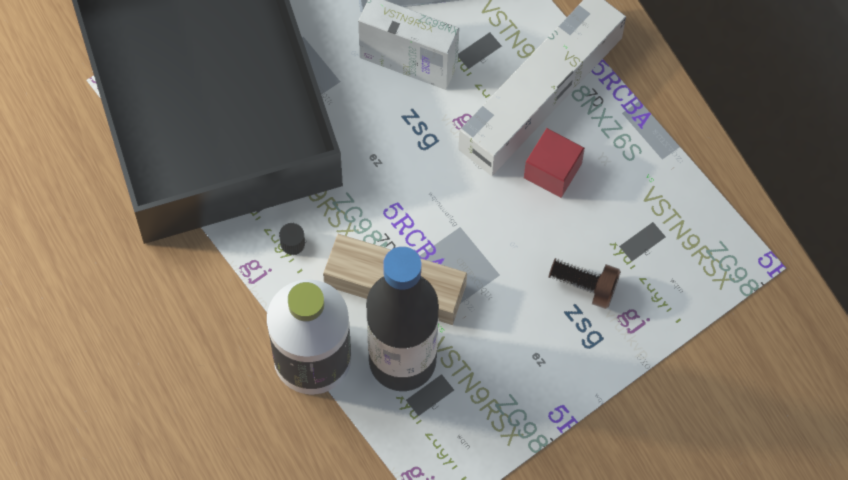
what is distance of the bolt near (588, 280) to the camera
1) 2.0 m 2) 4.1 m
1
Can you tell how far the bottle near (402, 323) is from the camera?
1) 1.0 m 2) 1.8 m
2
Of the box near (541, 84) and point (653, 8), which is a longer way from the camera?
1) point (653, 8) 2) the box near (541, 84)
1
